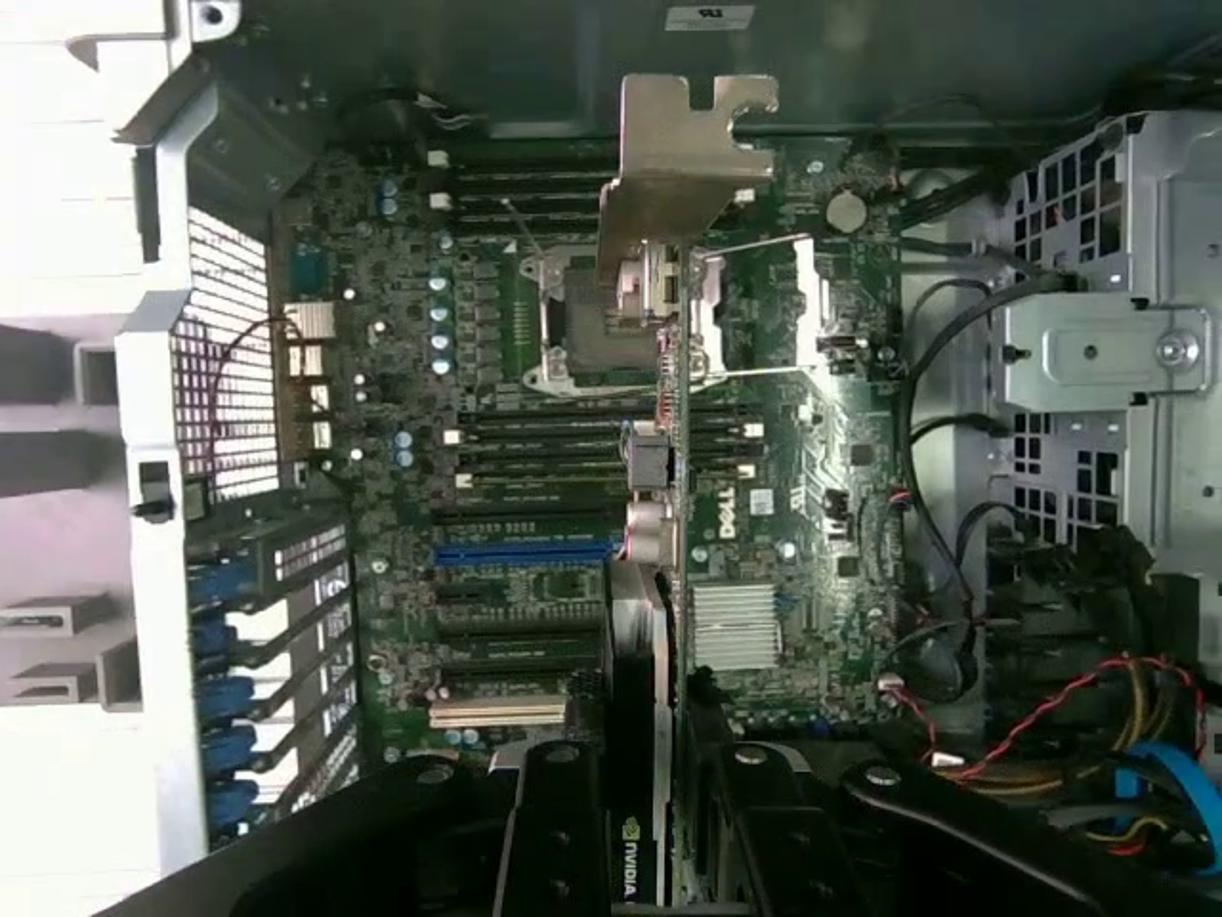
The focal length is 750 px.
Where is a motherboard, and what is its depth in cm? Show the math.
Position in the image: (478, 411)
Edge pixels: (312, 458), (891, 423)
Apparent size = √((891 − 312)² + (458 − 423)²) = 580 px
Actual size ≈ 29.4 cm
Depth = focal length × actual size / apparent size = 750 × 29.4 / 580 = 38.0 cm
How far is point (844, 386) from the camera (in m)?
0.386
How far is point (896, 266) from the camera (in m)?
0.383
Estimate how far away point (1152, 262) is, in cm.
30.6
